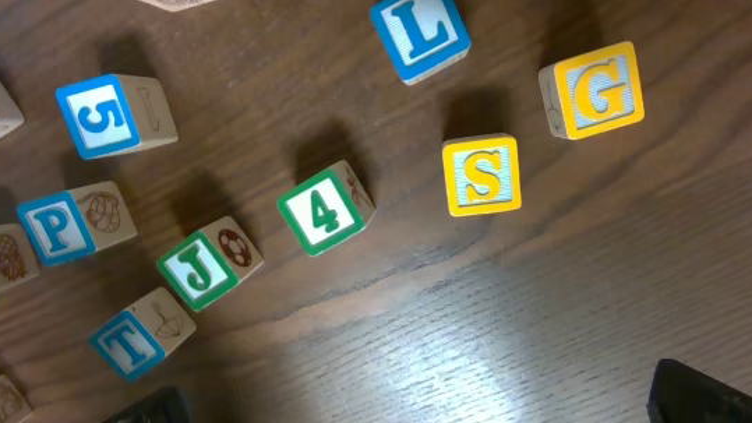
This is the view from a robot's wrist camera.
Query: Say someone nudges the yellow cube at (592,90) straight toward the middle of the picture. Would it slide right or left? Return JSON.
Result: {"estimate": "left"}
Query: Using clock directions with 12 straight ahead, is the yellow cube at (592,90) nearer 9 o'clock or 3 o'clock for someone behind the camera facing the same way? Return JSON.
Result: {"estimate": "3 o'clock"}
